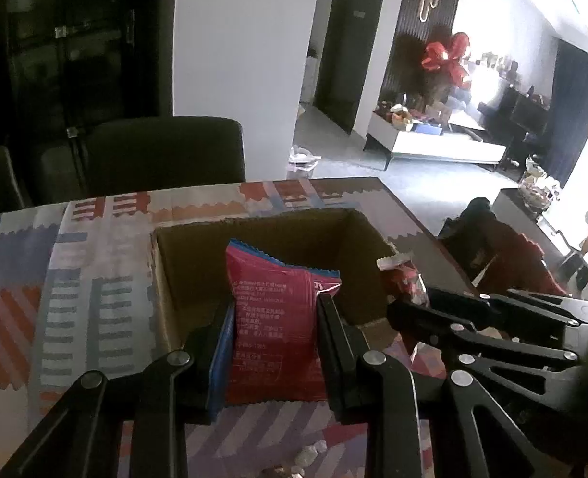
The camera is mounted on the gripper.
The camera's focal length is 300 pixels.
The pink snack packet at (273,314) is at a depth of 11.3cm.
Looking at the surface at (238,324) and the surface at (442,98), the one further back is the surface at (442,98).
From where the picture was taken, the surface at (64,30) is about 72.9cm away.
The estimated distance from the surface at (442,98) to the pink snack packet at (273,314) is 298.5cm.
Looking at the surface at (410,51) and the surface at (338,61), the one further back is the surface at (338,61).
